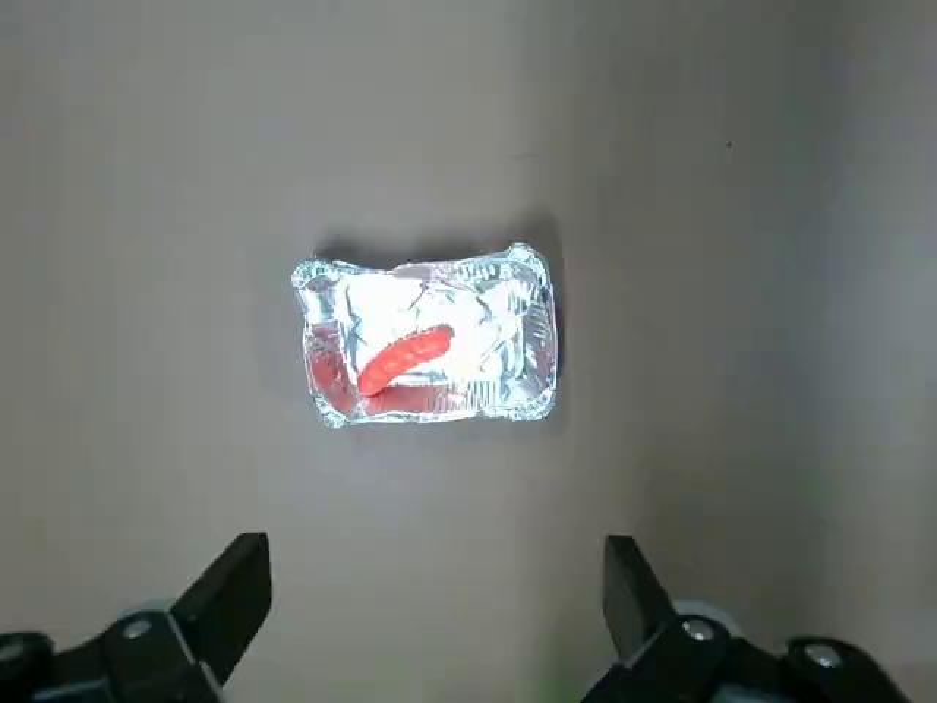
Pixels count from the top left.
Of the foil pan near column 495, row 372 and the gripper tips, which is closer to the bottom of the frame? The gripper tips are nearer the bottom of the frame than the foil pan near column 495, row 372.
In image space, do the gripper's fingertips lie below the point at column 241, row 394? Yes.
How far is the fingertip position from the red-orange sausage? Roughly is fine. Around 15 inches, I'd say.
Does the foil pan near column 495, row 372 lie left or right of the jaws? Confirmed: right.
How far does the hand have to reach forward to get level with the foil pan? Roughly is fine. 15 inches more.
